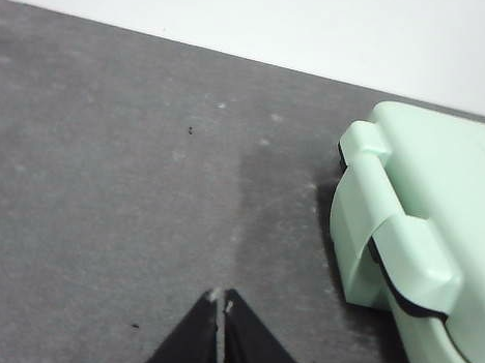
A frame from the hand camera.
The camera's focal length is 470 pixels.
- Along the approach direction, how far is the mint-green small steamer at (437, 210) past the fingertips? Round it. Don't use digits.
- Fourteen centimetres
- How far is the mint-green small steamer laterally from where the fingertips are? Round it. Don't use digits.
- Right: twelve centimetres
